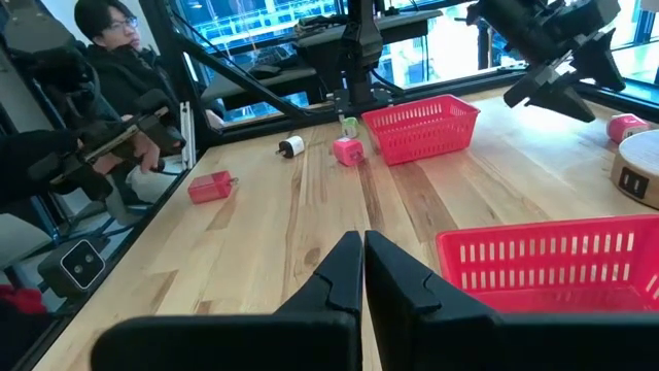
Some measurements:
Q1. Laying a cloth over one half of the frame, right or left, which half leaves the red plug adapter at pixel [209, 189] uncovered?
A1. right

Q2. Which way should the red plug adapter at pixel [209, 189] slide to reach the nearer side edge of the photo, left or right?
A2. left

